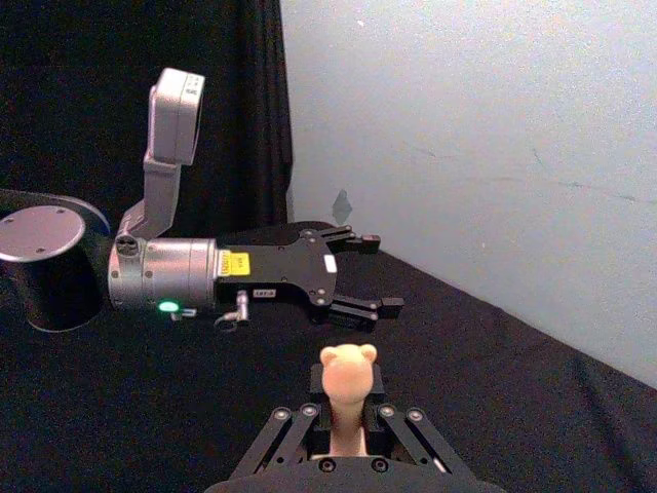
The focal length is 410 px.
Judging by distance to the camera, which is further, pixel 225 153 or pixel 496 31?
pixel 225 153

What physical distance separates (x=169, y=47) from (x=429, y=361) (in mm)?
772

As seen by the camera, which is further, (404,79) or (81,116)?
(81,116)

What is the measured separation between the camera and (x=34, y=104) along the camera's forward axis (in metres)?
0.734

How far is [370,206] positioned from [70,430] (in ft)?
1.800

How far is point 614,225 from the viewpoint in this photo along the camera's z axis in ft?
1.320

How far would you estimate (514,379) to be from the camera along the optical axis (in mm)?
402

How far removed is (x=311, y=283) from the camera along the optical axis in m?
0.317

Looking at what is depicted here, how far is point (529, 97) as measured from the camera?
0.449 m

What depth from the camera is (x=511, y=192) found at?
1.614ft

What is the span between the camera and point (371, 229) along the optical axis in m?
0.749

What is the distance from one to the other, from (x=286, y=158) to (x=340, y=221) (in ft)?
0.723

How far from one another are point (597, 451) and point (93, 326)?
0.528m

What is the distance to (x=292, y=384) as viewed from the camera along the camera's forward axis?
15.46 inches

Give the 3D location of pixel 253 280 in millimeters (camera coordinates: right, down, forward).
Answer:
(-56, 26, 313)

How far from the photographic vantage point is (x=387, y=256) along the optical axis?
699 mm

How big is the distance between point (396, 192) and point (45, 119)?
663mm

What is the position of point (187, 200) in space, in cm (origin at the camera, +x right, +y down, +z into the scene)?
(-31.4, -10.4, 91.4)

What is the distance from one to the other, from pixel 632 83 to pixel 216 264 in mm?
404

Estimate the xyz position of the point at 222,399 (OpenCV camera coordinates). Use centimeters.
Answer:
(-9.5, 14.0, 37.1)

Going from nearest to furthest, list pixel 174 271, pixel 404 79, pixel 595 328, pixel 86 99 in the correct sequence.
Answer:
pixel 174 271 < pixel 595 328 < pixel 404 79 < pixel 86 99

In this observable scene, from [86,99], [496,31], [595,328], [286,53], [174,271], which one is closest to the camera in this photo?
[174,271]

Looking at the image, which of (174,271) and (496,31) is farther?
(496,31)
